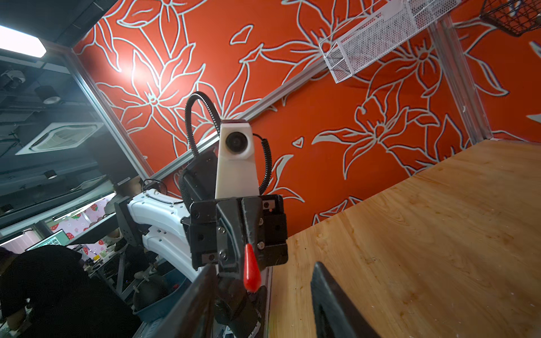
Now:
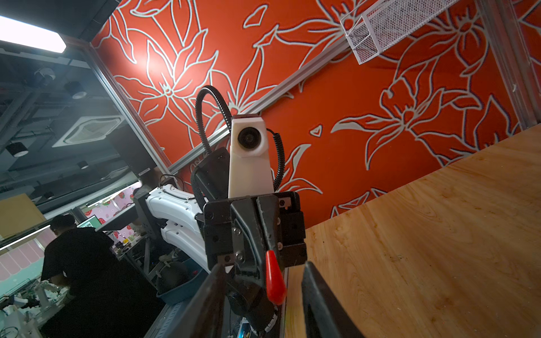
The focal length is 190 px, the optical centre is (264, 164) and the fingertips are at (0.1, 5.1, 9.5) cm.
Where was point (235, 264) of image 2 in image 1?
[219, 262]
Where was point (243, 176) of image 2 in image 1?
[229, 178]
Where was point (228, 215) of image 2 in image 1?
[214, 215]
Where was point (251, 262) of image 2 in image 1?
[233, 258]
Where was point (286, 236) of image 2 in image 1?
[269, 236]
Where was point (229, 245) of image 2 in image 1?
[213, 244]
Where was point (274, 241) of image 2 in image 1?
[254, 239]
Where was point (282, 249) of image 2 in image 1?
[264, 248]
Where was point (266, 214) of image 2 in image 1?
[249, 213]
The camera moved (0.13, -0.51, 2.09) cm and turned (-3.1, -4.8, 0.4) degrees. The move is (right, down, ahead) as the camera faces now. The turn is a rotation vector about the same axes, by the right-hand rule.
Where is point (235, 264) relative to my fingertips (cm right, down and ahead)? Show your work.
In image 1: (219, 262)
Lens distortion: small
Corrected for the turn = (219, 262) rotated by (3.1, 4.8, -0.4) degrees = (237, 248)
Parallax in y = 248 - 264 = -16 px
Pixels from centre = 248 - 164 = 84 px
Depth = (focal length * move down - pixels from centre * move ahead) / parallax = (190 * (-0.51) - 84 * 2.09) / (-16) = (-96.9 - 175.56) / (-16) = -272.46 / (-16) = 17.0 cm
Right of the camera ~ -2.6 cm
Down from the camera ~ 8.4 cm
From the fingertips = (right, down, depth) - fingertips = (-2.6, 8.4, 17.0) - (0.1, 5.1, 9.5) = (-2.7, 3.3, 7.5) cm
Would closing now pinch that exact spot? no
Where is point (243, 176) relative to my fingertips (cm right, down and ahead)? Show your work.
In image 1: (229, 178)
Lens distortion: small
Corrected for the turn = (229, 178) rotated by (3.1, 4.8, -0.4) degrees = (245, 168)
Parallax in y = 168 - 176 = -8 px, too small to triangulate
Depth ~ 19.6 cm
Right of the camera = (x - centre x) * depth / focal length = (243 - 264) * 19.6 / 190 = -2.2 cm
Down from the camera = (y - centre y) * depth / focal length = (176 - 164) * 19.6 / 190 = 1.2 cm
From the fingertips = (right, down, depth) - fingertips = (-2.2, 1.2, 19.6) - (0.1, 5.1, 9.5) = (-2.3, -3.9, 10.1) cm
Would closing now pinch that exact spot? no
